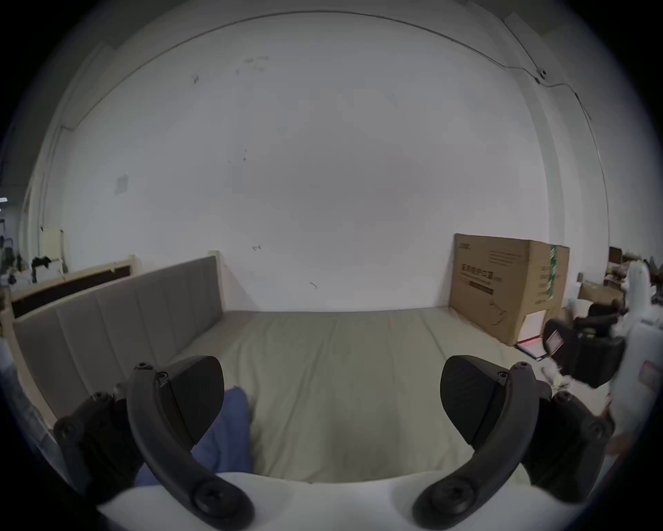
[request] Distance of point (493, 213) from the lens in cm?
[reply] 106.4
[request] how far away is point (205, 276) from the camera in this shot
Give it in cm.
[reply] 91.1
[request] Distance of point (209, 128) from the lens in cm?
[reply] 93.6
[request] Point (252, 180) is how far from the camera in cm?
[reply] 102.2
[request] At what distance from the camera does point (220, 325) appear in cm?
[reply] 92.2
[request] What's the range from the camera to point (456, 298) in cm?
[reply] 110.9
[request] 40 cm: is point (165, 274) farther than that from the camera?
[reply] yes
